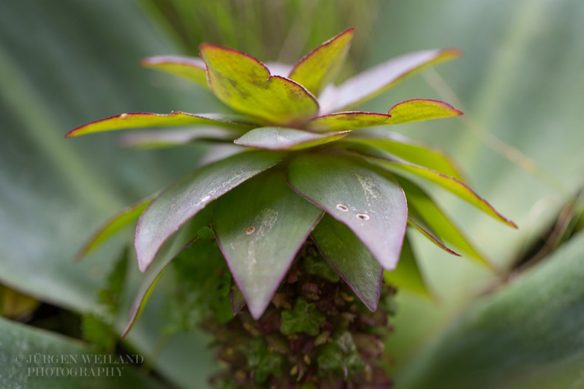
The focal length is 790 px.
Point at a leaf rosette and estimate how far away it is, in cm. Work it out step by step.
Pixel: (301, 172)
Opposite edges: (69, 134), (514, 225)
Size in the image = sqrt((514 - 69)^2 + (225 - 134)^2) = 454 px
True size: about 11.0 cm
Depth = focal length * true size / size in the image = 790 * 11.0 / 454 = 19.1 cm
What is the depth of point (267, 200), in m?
0.19
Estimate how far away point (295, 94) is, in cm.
19.1
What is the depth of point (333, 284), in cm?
20.3
